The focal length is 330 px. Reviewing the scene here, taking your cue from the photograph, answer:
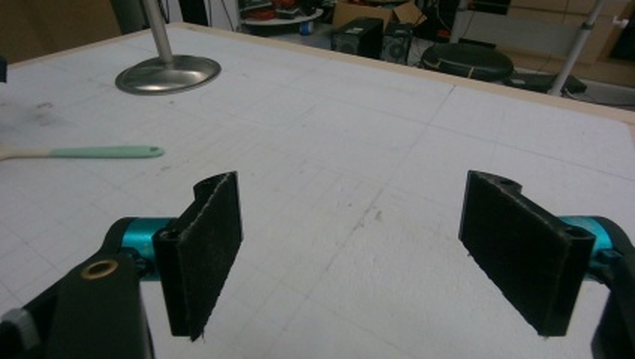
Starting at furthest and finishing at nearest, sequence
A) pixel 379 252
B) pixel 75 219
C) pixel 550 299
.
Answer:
pixel 75 219 > pixel 379 252 > pixel 550 299

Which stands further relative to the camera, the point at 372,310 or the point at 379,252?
the point at 379,252

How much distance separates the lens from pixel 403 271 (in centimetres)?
21.7

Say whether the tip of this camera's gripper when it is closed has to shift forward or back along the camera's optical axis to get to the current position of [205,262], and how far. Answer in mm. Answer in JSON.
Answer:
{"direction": "back", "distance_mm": 36}

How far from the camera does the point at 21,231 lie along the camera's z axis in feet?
0.798

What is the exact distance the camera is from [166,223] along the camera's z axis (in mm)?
77

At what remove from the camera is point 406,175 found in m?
0.296

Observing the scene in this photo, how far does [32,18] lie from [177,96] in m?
1.619

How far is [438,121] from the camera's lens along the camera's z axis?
1.227 feet

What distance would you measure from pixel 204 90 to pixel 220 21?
6.524ft

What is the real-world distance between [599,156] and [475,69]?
85.5cm

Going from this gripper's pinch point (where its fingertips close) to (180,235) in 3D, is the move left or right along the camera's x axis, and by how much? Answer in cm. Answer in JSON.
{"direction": "left", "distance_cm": 3.7}

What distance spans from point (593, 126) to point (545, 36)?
169.0 centimetres

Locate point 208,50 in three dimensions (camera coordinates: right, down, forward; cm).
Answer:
(-19.2, -22.8, 57.3)

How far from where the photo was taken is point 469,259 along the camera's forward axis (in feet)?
0.735

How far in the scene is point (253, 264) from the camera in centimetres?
22.1

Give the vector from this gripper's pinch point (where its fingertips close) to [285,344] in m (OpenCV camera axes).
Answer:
(-0.027, 0.085, 0.067)

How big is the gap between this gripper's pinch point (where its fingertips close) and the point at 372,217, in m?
0.148

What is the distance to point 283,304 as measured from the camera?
198 millimetres

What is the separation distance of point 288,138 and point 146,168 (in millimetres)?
140

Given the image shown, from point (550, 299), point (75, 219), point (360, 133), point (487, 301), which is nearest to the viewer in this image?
point (550, 299)

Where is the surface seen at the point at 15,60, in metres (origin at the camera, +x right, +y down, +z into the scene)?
(-1.350, -0.530, 1.449)

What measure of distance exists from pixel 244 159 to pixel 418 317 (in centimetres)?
20.6

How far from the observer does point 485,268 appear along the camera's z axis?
9.1cm

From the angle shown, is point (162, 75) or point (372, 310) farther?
point (162, 75)

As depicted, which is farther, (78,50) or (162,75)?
(78,50)

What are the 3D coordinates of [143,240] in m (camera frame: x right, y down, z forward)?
(-0.041, 0.014, 0.076)
